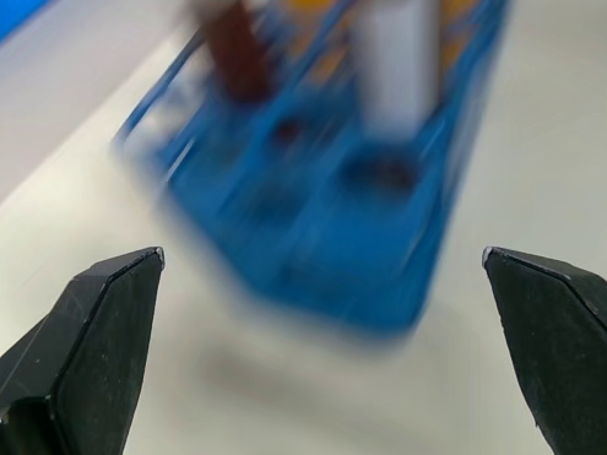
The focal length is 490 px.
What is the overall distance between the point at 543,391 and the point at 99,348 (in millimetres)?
74

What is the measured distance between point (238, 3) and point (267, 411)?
0.135 metres

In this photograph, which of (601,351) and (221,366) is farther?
(221,366)

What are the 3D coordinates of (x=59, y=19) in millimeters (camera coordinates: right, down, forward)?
(-201, -172, 392)

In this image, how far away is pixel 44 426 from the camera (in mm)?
58

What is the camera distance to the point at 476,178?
0.194 meters

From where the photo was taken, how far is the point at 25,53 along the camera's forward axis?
0.370 meters

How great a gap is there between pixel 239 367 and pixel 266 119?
9.5 centimetres

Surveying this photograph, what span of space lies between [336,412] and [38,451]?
102 mm

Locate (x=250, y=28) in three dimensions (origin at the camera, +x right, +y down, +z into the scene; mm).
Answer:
(-19, -70, 171)

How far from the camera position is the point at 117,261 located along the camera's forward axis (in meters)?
0.088

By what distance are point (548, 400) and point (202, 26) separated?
15.7 centimetres

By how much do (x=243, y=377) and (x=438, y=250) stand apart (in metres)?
0.080

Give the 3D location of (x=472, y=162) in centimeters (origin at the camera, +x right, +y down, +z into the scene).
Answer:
(6.9, -2.7, 20.0)

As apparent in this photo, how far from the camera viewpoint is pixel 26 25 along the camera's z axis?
40.2 centimetres

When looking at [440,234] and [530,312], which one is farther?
[440,234]

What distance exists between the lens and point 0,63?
0.370 m

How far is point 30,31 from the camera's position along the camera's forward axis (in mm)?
394

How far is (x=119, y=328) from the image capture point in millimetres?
78

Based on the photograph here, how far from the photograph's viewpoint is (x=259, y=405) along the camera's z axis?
15.0cm
